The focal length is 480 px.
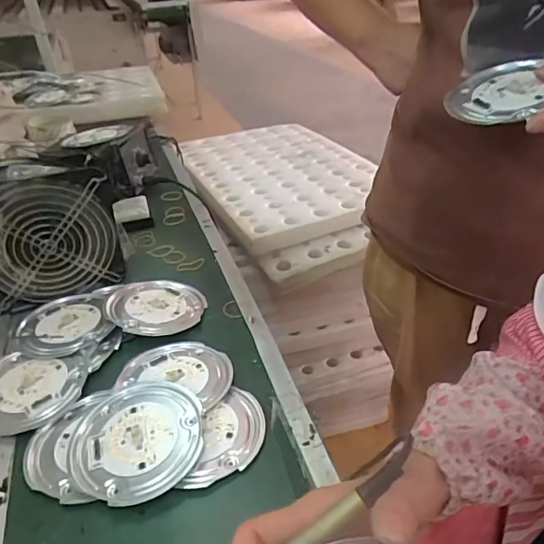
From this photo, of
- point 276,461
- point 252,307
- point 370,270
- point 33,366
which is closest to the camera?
point 276,461

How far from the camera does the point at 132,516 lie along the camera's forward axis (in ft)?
1.12

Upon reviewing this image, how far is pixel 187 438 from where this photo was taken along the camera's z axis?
38.3 centimetres

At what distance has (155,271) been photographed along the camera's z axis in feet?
1.97

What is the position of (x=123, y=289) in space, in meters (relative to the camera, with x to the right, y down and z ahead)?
(-0.168, 0.021, 0.550)

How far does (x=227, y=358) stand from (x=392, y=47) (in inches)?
15.63

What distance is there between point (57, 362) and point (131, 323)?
78 mm

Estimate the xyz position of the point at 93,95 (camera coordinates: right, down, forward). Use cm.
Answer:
(-40.2, -39.8, 110.4)

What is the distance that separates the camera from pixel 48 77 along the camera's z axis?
3.626 feet

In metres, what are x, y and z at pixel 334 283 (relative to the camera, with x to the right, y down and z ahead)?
(0.120, 0.022, 0.916)

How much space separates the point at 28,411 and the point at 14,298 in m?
0.17

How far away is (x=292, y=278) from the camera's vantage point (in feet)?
2.72

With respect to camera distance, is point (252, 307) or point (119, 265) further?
point (119, 265)

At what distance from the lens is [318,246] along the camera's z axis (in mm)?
886

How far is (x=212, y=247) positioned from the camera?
643 mm

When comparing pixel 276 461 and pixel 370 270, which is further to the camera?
pixel 370 270

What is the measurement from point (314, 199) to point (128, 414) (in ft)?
2.10

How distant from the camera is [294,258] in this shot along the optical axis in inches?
33.92

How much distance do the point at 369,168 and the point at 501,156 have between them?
61.1 centimetres

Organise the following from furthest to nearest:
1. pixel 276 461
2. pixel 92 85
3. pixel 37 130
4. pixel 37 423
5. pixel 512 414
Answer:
pixel 92 85 > pixel 37 130 > pixel 37 423 > pixel 276 461 > pixel 512 414

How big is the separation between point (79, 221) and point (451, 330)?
0.45 m

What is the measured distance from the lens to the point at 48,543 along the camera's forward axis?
0.33 meters
